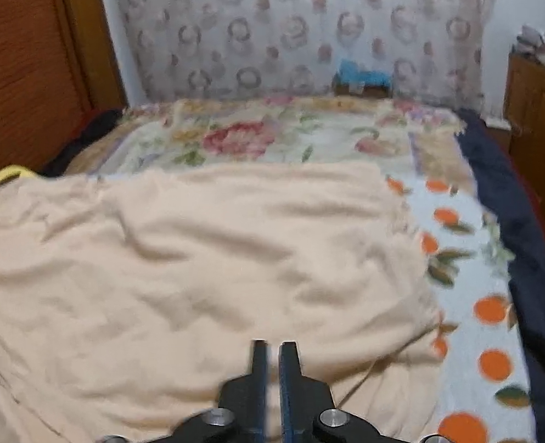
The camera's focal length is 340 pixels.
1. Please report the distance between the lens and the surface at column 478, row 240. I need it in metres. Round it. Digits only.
0.22
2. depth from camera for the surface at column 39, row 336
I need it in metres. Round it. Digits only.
0.19
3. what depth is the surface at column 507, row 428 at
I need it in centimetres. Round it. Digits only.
11
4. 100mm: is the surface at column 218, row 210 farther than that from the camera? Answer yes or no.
yes
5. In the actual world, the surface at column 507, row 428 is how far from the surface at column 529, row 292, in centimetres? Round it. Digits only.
49
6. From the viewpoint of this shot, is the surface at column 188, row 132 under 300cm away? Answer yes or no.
yes
